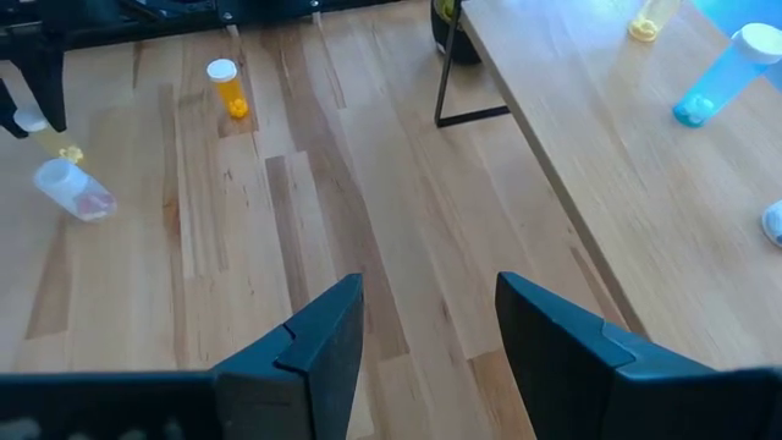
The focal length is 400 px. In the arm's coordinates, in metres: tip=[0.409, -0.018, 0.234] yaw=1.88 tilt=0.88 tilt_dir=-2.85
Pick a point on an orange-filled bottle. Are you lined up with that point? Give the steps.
Orange-filled bottle: pixel (221, 69)
Spot straight below the gripper: (405, 393)
Error right in the picture ≈ -0.184 m
Error up in the picture ≈ 0.283 m
Picture right, in the arm's axes = (cos(yaw), sin(yaw)) = (cos(1.88), sin(1.88)) = (-0.304, 0.953)
Picture up, in the arm's axes = (-sin(yaw), cos(yaw)) = (-0.953, -0.304)
Move = error right × picture right + error up × picture up = -0.184 × (-0.304, 0.953) + 0.283 × (-0.953, -0.304) = (-0.214, -0.261) m
New position = tip + move = (0.409, -0.018) + (-0.214, -0.261) = (0.195, -0.279) m
Distance to move = √((-0.214)² + (-0.261)²) = 0.338 m
Lined up (within 0.02 m)? 0.338 ≥ 0.02, so no
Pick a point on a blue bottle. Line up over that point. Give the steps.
Blue bottle: pixel (753, 53)
Spot straight below the gripper: (405, 393)
Error right in the picture ≈ 0.185 m
Error up in the picture ≈ 0.151 m
Picture right, in the arm's axes = (cos(yaw), sin(yaw)) = (cos(1.88), sin(1.88)) = (-0.304, 0.953)
Picture up, in the arm's axes = (-sin(yaw), cos(yaw)) = (-0.953, -0.304)
Move = error right × picture right + error up × picture up = 0.185 × (-0.304, 0.953) + 0.151 × (-0.953, -0.304) = (-0.200, 0.130) m
New position = tip + move = (0.409, -0.018) + (-0.200, 0.130) = (0.209, 0.112) m
Distance to move = √((-0.200)² + 0.130²) = 0.239 m
Lined up before moving (within 0.02 m)? 0.239 ≥ 0.02, so no
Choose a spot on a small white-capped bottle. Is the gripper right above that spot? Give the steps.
Small white-capped bottle: pixel (66, 183)
Spot straight below the gripper: (405, 393)
Error right in the picture ≈ -0.283 m
Error up in the picture ≈ 0.148 m
Picture right, in the arm's axes = (cos(yaw), sin(yaw)) = (cos(1.88), sin(1.88)) = (-0.304, 0.953)
Picture up, in the arm's axes = (-sin(yaw), cos(yaw)) = (-0.953, -0.304)
Move = error right × picture right + error up × picture up = -0.283 × (-0.304, 0.953) + 0.148 × (-0.953, -0.304) = (-0.055, -0.315) m
New position = tip + move = (0.409, -0.018) + (-0.055, -0.315) = (0.354, -0.333) m
Distance to move = √((-0.055)² + (-0.315)²) = 0.320 m
Lined up (within 0.02 m)? 0.320 ≥ 0.02, so no
